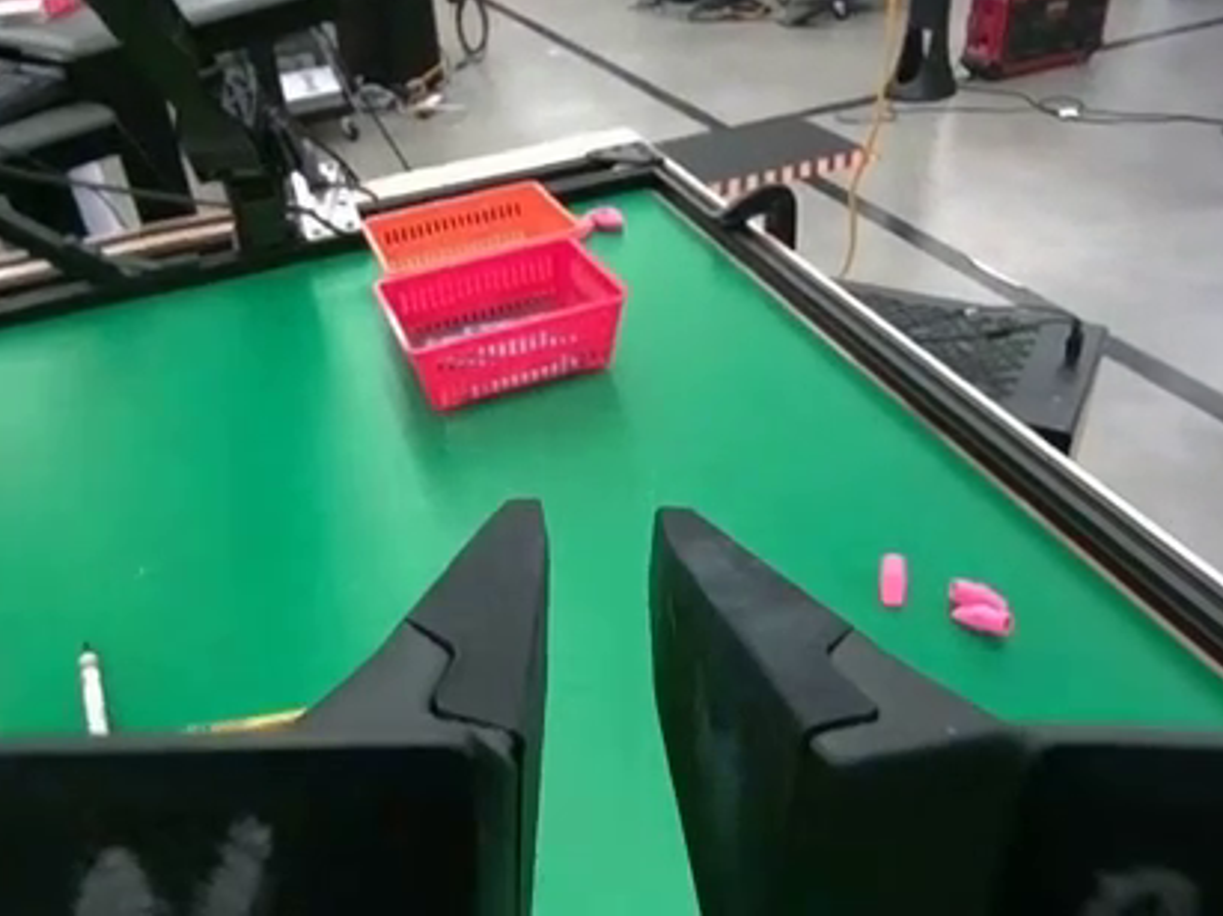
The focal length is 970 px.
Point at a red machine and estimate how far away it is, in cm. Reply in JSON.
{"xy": [1037, 13], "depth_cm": 339.4}
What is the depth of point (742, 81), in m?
3.550
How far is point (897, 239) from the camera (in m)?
2.512
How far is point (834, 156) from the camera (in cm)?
276.9
